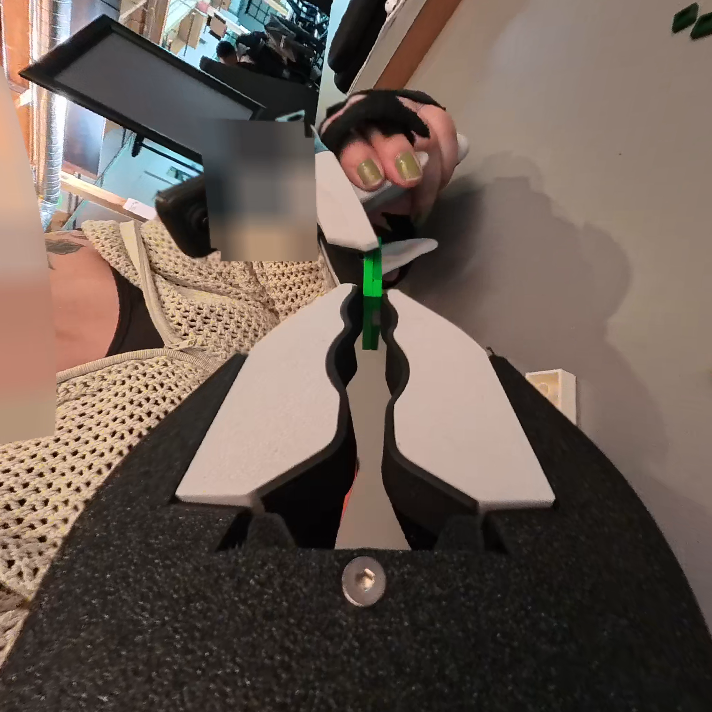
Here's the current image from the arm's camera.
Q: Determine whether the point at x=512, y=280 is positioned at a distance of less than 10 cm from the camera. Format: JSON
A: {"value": false}
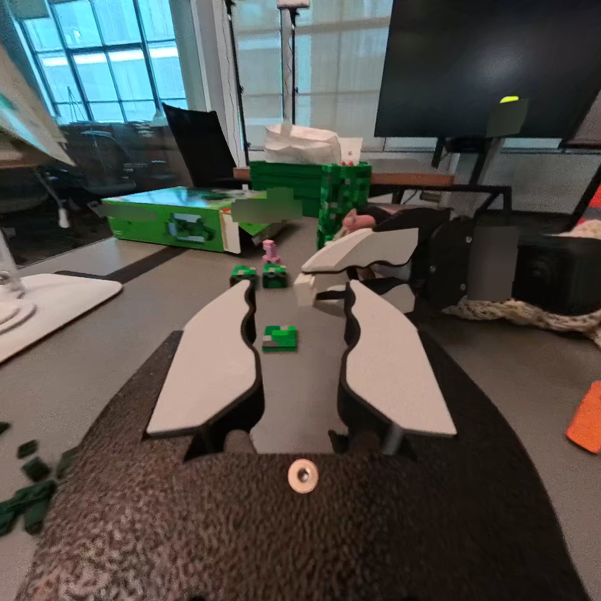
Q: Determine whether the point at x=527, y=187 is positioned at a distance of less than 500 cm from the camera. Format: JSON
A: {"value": true}
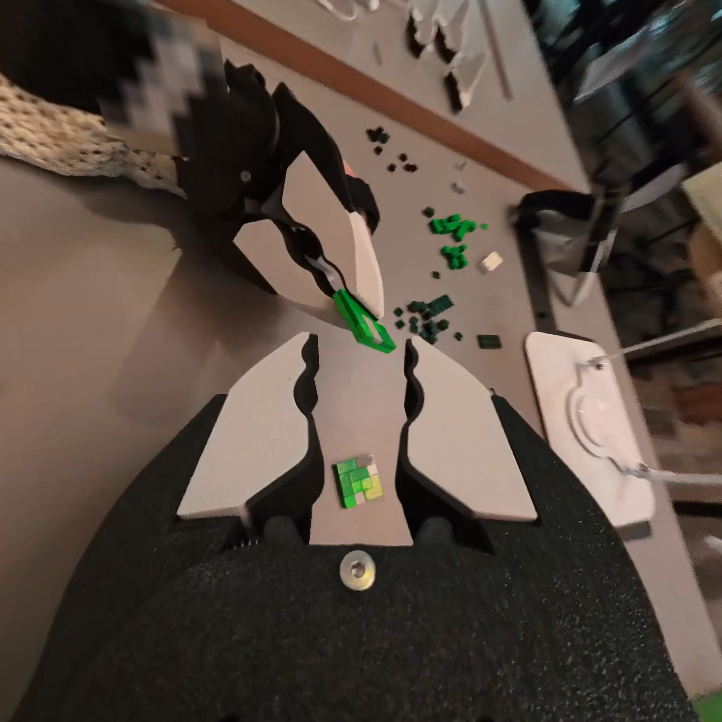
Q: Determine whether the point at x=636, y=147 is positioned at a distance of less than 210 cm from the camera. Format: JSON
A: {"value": false}
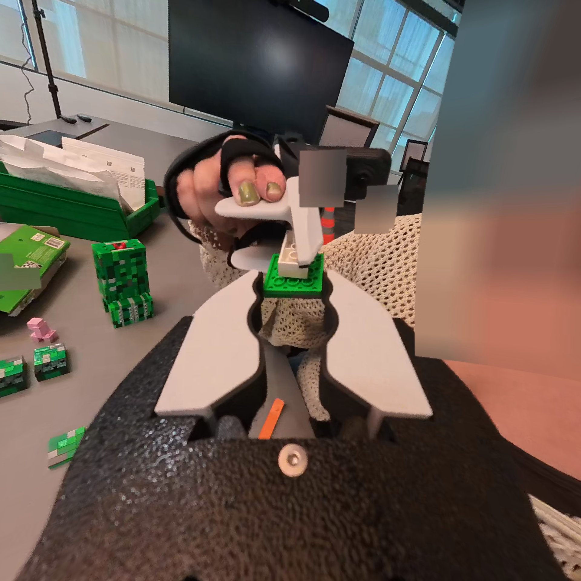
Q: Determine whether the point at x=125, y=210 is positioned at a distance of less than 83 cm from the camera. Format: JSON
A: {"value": true}
